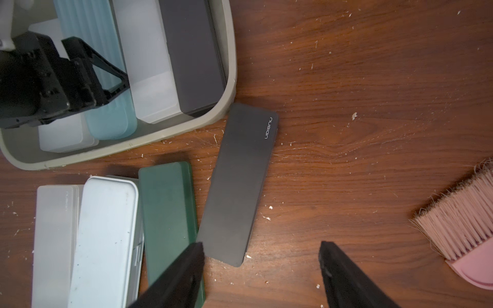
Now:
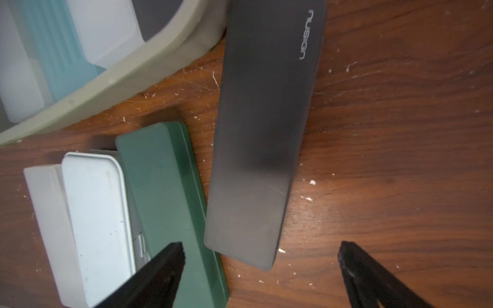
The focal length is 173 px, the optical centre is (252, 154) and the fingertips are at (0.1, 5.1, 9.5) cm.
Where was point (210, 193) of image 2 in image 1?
[204, 212]
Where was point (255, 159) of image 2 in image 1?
[236, 191]
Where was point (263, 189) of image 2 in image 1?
[240, 210]
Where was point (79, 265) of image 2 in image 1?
[71, 275]
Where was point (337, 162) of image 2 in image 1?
[284, 195]
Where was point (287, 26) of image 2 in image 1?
[259, 121]
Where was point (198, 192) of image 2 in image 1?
[193, 212]
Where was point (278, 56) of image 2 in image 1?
[254, 135]
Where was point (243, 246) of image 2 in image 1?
[223, 249]
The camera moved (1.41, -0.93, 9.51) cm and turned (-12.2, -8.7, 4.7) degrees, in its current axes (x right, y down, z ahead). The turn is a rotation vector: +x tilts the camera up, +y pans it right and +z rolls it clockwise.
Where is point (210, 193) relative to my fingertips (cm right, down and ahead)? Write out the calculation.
Match in image 1: (204, 212)
Lens distortion: small
Corrected for the turn = (204, 212) rotated by (12.2, 8.7, -4.7) degrees = (236, 175)
Parallax in x = 236 - 210 = 26 px
Pixels from centre = 236 - 252 = -16 px
Depth = (focal length * move right - pixels from centre * move ahead) / parallax = (173 * 1.41 - (-16) * 9.51) / 26 = (243.93 - (-152.16)) / 26 = 396.09 / 26 = 15.2 cm
Right of the camera ~ -3.7 cm
Down from the camera ~ 3.2 cm
Offset = (right, down, depth) - fingertips = (-3.7, 3.2, 15.2) - (0.1, 5.1, 9.5) = (-3.8, -1.9, 5.7) cm
Between the fingers? no
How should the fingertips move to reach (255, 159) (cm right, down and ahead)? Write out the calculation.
Match in image 1: (236, 191)
Lens distortion: small
Corrected for the turn = (236, 191) rotated by (12.2, 8.7, -4.7) degrees = (264, 154)
Parallax in x = 264 - 255 = 9 px, too small to triangulate
Depth by eye ~ 13.8 cm
Right of the camera = (x - centre x) * depth / focal length = (255 - 252) * 13.8 / 173 = 0.2 cm
Down from the camera = (y - centre y) * depth / focal length = (159 - 154) * 13.8 / 173 = 0.4 cm
Offset = (right, down, depth) - fingertips = (0.2, 0.4, 13.8) - (0.1, 5.1, 9.5) = (0.1, -4.7, 4.3) cm
Between the fingers? no
